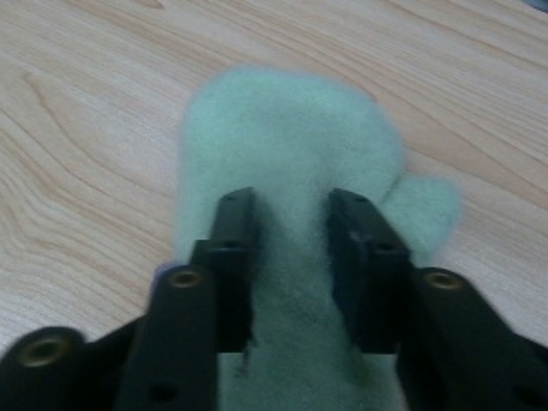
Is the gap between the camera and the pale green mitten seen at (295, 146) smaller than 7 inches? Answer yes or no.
yes
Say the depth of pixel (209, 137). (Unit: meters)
Somewhere near 0.101 meters.
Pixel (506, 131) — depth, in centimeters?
Roughly 13.8 centimeters.
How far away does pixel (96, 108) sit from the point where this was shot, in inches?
Pixel (96, 108) sits about 5.3 inches away.
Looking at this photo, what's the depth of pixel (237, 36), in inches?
The depth is 5.9 inches.
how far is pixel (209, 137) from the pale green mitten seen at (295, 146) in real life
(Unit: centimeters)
The distance is about 2.4 centimeters.
